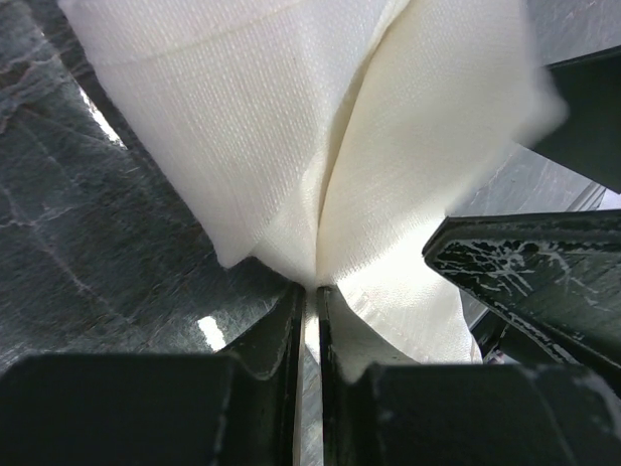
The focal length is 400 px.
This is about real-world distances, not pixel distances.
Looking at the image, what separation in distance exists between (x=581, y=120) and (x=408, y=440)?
14.0 cm

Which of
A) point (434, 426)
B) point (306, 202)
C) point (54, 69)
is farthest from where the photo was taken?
point (306, 202)

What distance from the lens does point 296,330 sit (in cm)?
10.4

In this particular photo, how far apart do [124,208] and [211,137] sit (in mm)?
28

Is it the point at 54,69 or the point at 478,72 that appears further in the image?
the point at 478,72

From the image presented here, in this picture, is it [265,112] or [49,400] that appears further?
[265,112]

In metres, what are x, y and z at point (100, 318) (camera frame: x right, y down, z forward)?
(-0.055, 0.022, 0.102)

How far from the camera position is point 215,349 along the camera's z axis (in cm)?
13.7

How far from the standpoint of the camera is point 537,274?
0.260ft

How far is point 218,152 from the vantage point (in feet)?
0.29

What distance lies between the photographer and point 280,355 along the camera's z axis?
0.08 m

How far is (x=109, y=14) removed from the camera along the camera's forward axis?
72 millimetres

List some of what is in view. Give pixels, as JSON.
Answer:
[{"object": "napkin", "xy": [319, 145]}]

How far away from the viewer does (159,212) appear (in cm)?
10.1

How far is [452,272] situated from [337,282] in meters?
0.06

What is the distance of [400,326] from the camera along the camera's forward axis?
0.18 meters

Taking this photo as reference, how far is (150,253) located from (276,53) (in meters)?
0.06

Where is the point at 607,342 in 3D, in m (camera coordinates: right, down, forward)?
(0.063, 0.023, 0.082)
